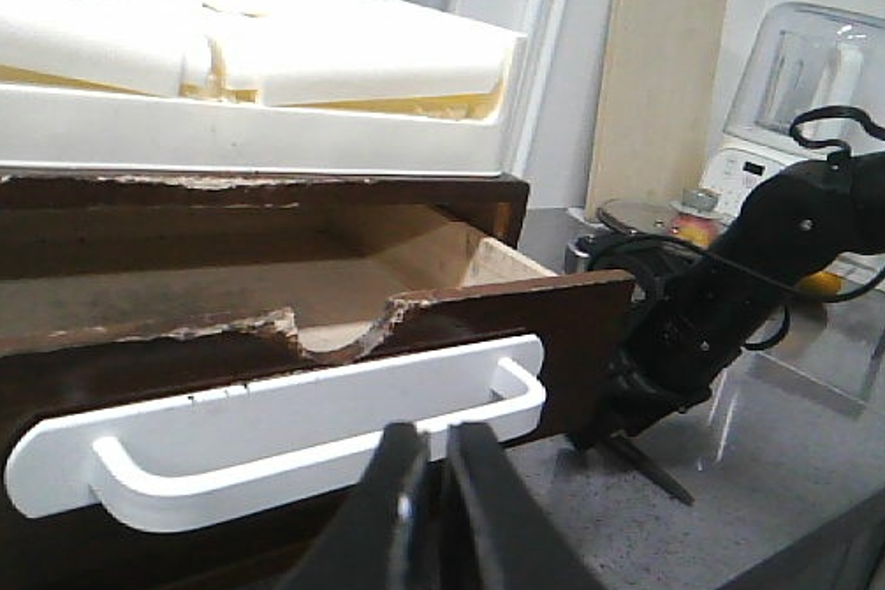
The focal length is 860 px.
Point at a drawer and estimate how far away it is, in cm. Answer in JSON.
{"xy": [37, 303], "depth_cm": 39.7}
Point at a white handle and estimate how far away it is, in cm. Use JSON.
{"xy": [189, 462], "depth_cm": 26.8}
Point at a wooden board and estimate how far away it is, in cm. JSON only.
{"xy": [665, 13], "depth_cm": 133.9}
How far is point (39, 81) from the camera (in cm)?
30.3
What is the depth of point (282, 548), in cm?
43.1
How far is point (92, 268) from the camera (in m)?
0.441
